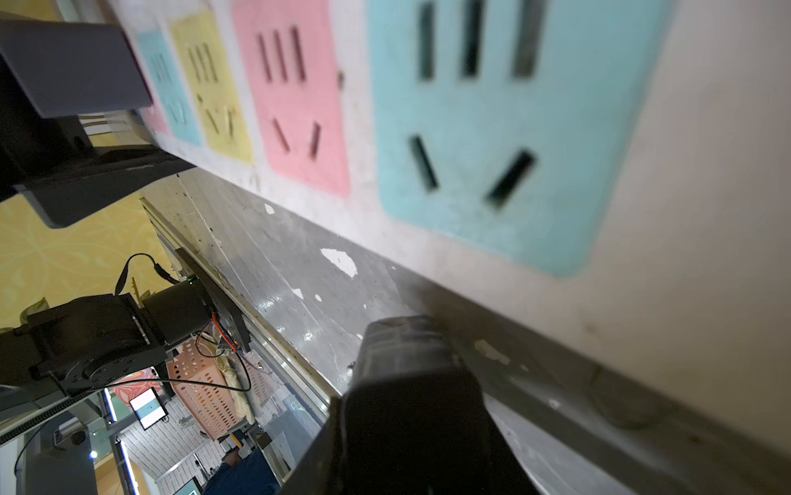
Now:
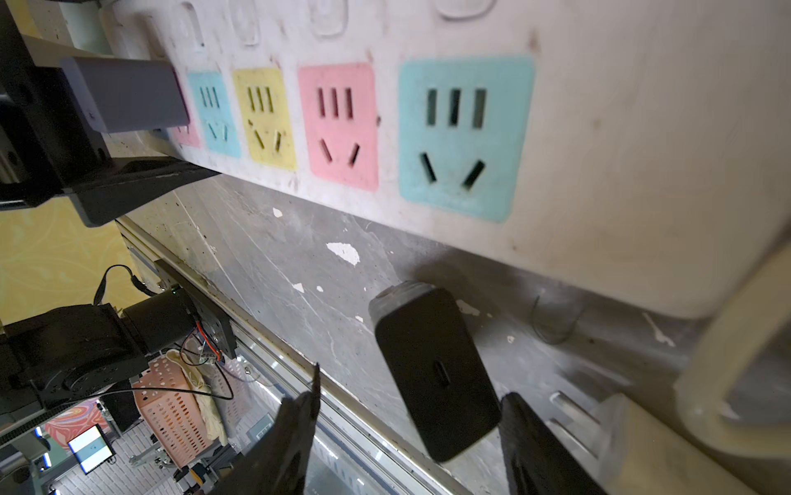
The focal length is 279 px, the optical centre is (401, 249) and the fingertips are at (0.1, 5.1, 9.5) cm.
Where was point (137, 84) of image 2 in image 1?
[69, 56]
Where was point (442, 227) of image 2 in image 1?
[449, 267]
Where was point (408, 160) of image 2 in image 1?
[391, 149]
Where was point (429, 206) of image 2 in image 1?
[428, 230]
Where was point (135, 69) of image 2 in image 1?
[66, 36]
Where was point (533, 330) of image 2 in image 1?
[591, 402]
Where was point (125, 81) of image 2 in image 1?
[53, 52]
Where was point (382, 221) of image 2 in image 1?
[361, 243]
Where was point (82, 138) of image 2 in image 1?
[50, 125]
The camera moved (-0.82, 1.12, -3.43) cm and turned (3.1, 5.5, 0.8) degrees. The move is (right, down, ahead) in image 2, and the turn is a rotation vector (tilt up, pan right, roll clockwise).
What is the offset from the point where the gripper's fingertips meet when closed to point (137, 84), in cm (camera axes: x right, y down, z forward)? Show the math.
Same point in image 1: (69, 56)
Lens distortion: small
With the camera's turn undone = (69, 56) rotated by (-3.1, -5.5, -0.8) degrees = (8, 59)
Shift in x = 8 − 137 = -129 px
Pixels from centre = 8 − 401 = -393 px
Depth = (focal length × move right − pixels from centre × move ahead) ÷ shift = (279 × (-0.82) − (-393) × (-3.43)) ÷ (-129) = (-228.78 − 1347.99) ÷ (-129) = -1576.77 ÷ (-129) = 12.2 cm
Right of the camera ≈ -11.6 cm
Down from the camera ≈ -6.7 cm
From the fingertips = (right, down, depth) − fingertips = (-11.6, -6.7, 12.2) − (0.1, 5.1, 9.5) = (-11.7, -11.8, 2.7) cm
Between the fingers? no
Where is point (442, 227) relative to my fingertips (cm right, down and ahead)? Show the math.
Same point in image 1: (449, 267)
Lens distortion: small
With the camera's turn undone = (449, 267) rotated by (-3.1, -5.5, -0.8) degrees = (422, 281)
Shift in y = 281 − 227 = 54 px
Pixels from centre = 281 − 249 = 32 px
Depth = (focal length × move down − pixels from centre × move ahead) ÷ shift = (279 × 1.12 − 32 × (-3.43)) ÷ 54 = (312.48 − (-109.76)) ÷ 54 = 422.24 ÷ 54 = 7.8 cm
Right of the camera = (x − centre x) × depth ÷ focal length = (442 − 401) × 7.8 ÷ 279 = 1.1 cm
Down from the camera = (y − centre y) × depth ÷ focal length = (227 − 249) × 7.8 ÷ 279 = -0.6 cm
From the fingertips = (right, down, depth) − fingertips = (1.1, -0.6, 7.8) − (0.1, 5.1, 9.5) = (1.0, -5.7, -1.7) cm
Between the fingers? no
